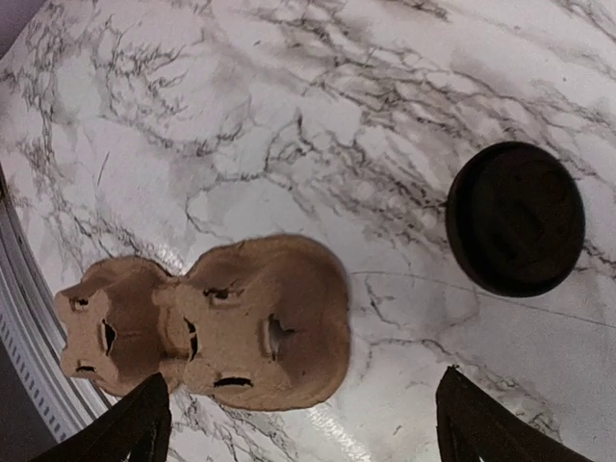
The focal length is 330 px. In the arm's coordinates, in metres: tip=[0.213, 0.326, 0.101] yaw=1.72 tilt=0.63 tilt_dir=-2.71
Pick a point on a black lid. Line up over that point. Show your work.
Black lid: pixel (514, 201)
Going straight down, the gripper lands at: (332, 345)
Gap right in the picture ≈ 0.101 m
Gap up in the picture ≈ 0.071 m
Picture right, in the arm's axes = (cos(yaw), sin(yaw)) = (cos(1.72), sin(1.72)) = (-0.149, 0.989)
Picture up, in the arm's axes = (-sin(yaw), cos(yaw)) = (-0.989, -0.149)
Move = gap right × picture right + gap up × picture up = 0.101 × (-0.149, 0.989) + 0.071 × (-0.989, -0.149) = (-0.085, 0.089) m
Goal = tip + move = (0.213, 0.326) + (-0.085, 0.089) = (0.128, 0.415) m
Distance to move = √((-0.085)² + 0.089²) = 0.123 m
Lined up before the move (within 0.02 m)? 0.123 ≥ 0.02, so no
